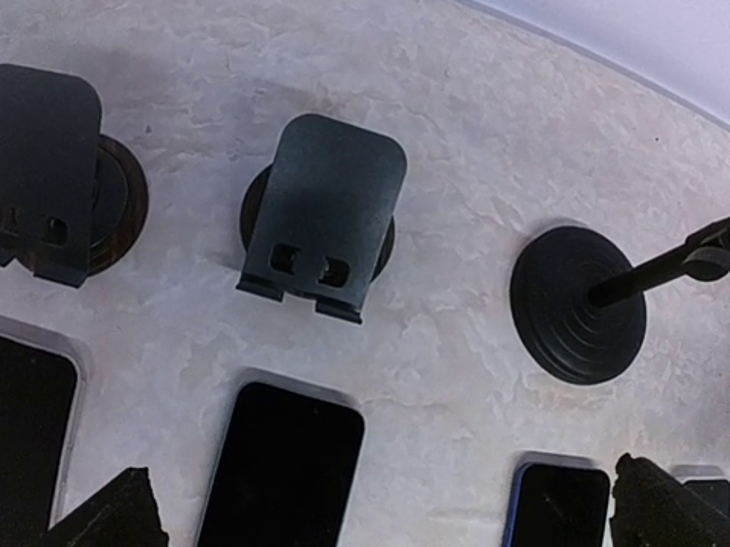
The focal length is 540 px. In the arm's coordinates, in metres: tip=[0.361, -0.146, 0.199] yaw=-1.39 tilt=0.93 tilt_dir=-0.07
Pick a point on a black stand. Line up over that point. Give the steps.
Black stand: at (322, 215)
Going straight down, the gripper lands at: (272, 477)
Offset right in the image ≈ 0.016 m
Offset up in the image ≈ 0.133 m
Image right, in the arm's axes = (cos(yaw), sin(yaw)) = (cos(-1.39), sin(-1.39)) = (0.180, -0.984)
Image up, in the arm's axes = (-sin(yaw), cos(yaw)) = (0.984, 0.180)
Move = offset right * image right + offset up * image up = 0.016 * (0.180, -0.984) + 0.133 * (0.984, 0.180) = (0.134, 0.008) m
New position = tip + move = (0.361, -0.146) + (0.134, 0.008) = (0.495, -0.138) m
Length of the move = sqrt(0.134^2 + 0.008^2) = 0.134 m
Lined up to begin with (within 0.02 m)? 0.134 >= 0.02, so no
